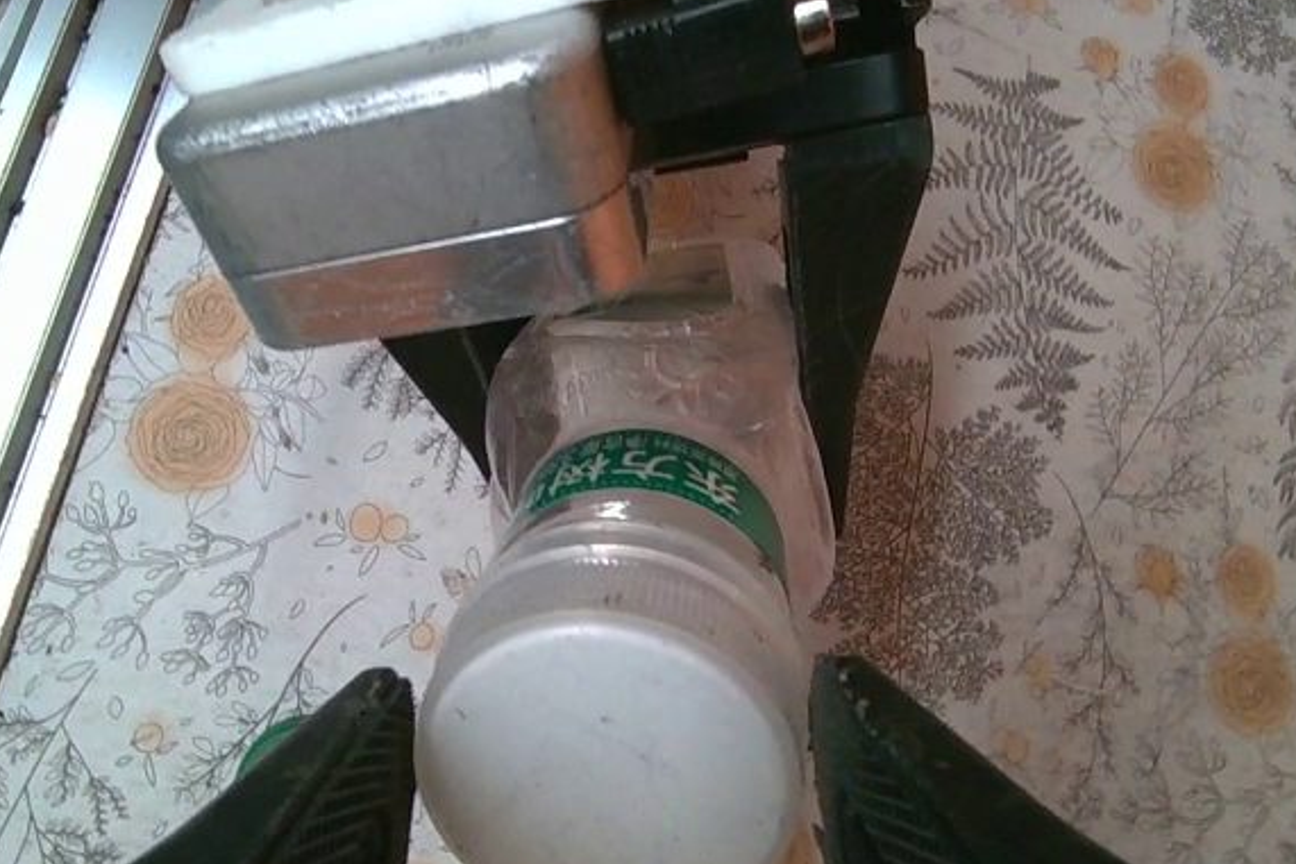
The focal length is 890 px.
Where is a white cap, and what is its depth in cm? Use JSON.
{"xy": [613, 717], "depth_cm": 8.1}
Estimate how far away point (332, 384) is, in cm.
30.4
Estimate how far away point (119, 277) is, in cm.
29.7
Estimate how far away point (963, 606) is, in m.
0.33
